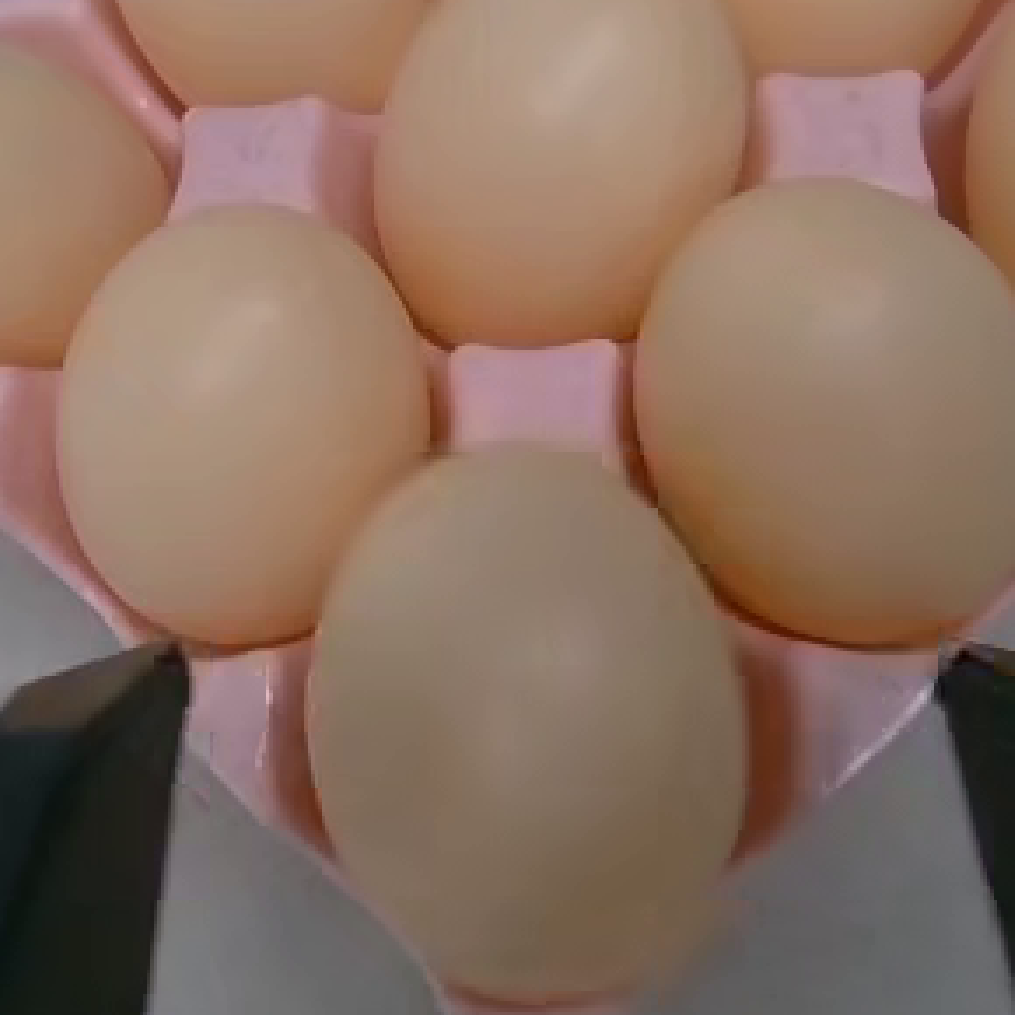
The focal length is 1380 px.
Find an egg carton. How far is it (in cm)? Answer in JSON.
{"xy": [537, 397], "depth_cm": 13.3}
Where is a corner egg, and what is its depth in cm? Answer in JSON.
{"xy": [526, 719], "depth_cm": 10.2}
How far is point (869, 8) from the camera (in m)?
0.143
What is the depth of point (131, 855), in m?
0.094
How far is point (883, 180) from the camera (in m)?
0.138
